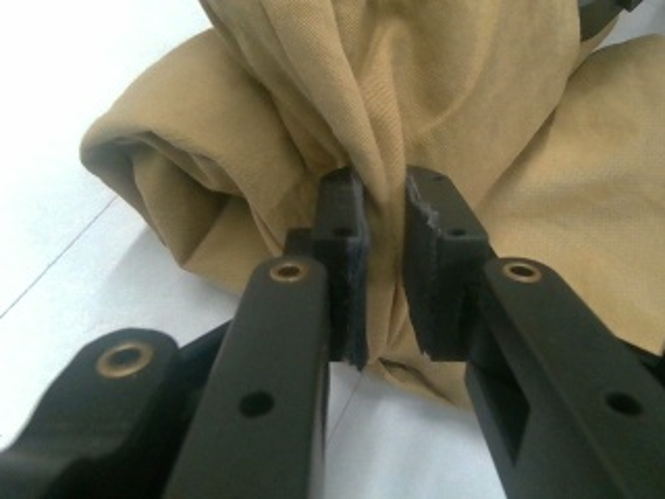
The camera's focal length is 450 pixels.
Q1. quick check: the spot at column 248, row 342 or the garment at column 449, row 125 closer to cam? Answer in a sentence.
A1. Weighing the spot at column 248, row 342 against the garment at column 449, row 125 for camera distance, the nearer is the spot at column 248, row 342.

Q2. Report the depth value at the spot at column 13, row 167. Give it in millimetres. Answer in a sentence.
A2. The spot at column 13, row 167 has a depth from the camera of 146 millimetres.

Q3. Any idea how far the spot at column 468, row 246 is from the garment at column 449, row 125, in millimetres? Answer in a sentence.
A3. Between the spot at column 468, row 246 and the garment at column 449, row 125, the distance is 47 millimetres.

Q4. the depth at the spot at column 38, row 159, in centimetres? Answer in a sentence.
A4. The distance from the camera to the spot at column 38, row 159 is 14.9 centimetres.

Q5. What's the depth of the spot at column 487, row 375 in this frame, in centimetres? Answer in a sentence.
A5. The spot at column 487, row 375 is at a depth of 7.4 centimetres.

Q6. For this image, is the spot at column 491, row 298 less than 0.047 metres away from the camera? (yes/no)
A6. No.

